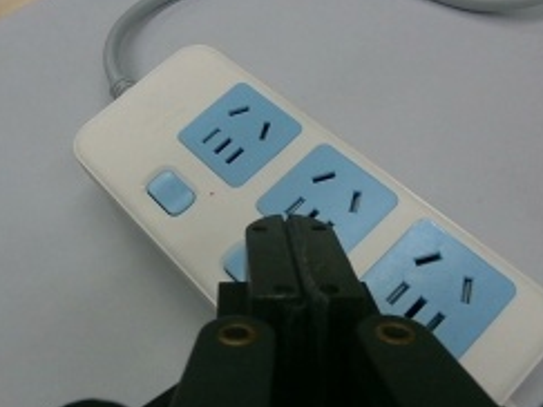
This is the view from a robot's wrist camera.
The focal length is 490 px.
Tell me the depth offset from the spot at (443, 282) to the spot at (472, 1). 8.5 centimetres.
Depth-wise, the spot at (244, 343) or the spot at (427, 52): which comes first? The spot at (244, 343).
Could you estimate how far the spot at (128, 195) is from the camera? 16.9 centimetres.
